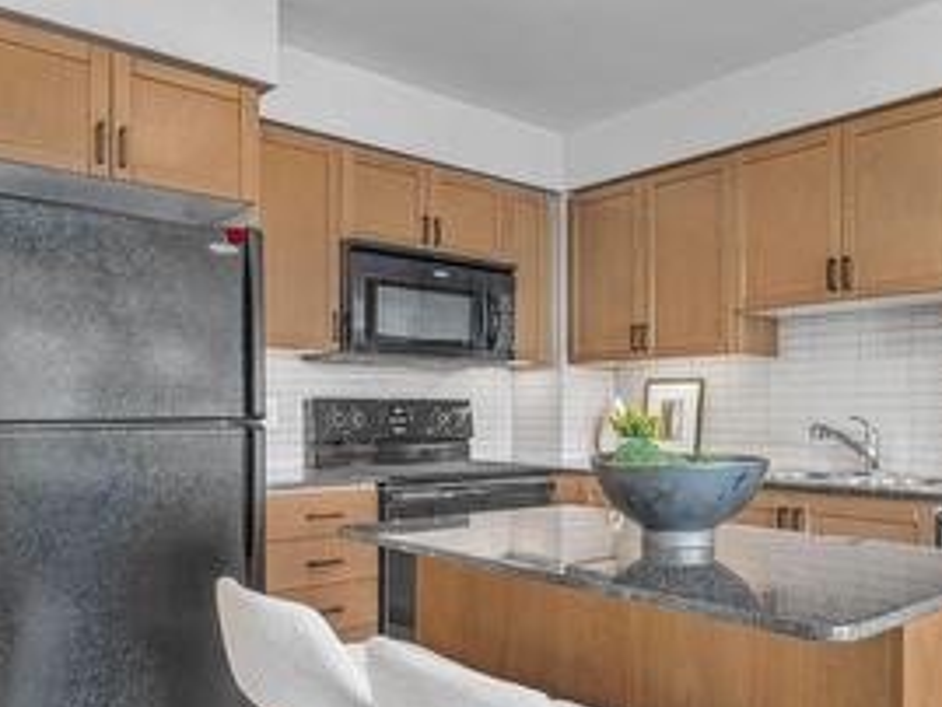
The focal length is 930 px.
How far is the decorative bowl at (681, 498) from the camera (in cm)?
147.5
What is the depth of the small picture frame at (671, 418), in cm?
421.5
